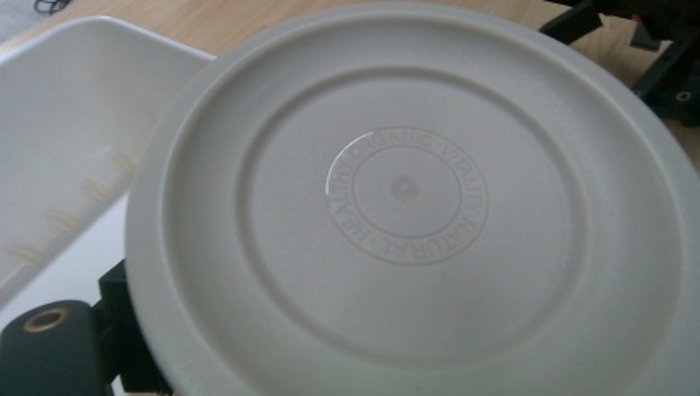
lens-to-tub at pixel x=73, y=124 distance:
8 inches
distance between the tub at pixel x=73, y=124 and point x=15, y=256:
3 inches
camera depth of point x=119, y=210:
9 inches
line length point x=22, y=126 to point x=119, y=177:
2 inches
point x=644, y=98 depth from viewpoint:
8 inches
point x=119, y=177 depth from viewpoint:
9 inches
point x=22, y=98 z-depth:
7 inches
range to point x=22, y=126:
7 inches
